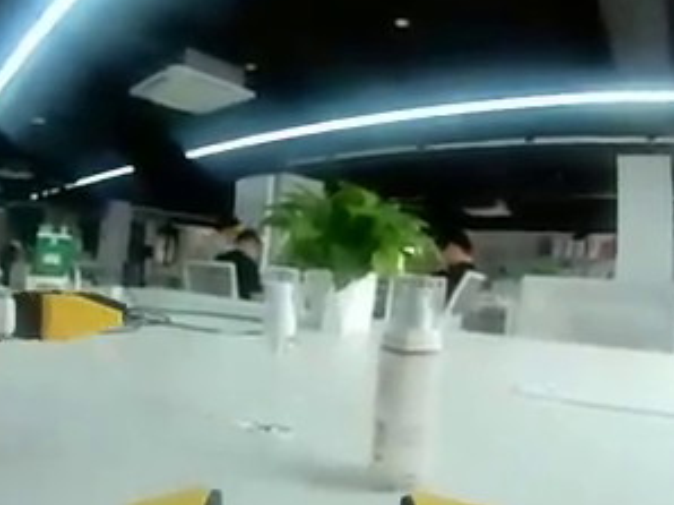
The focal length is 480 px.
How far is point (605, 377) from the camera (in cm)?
62.2
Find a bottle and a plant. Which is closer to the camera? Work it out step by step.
Bottle: at (410, 356), depth ~ 25.0 cm
Plant: at (349, 232), depth ~ 94.3 cm
Compare the depths: 25.0 < 94.3
Answer: bottle
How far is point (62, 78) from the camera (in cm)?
372.7
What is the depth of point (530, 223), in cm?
541.0
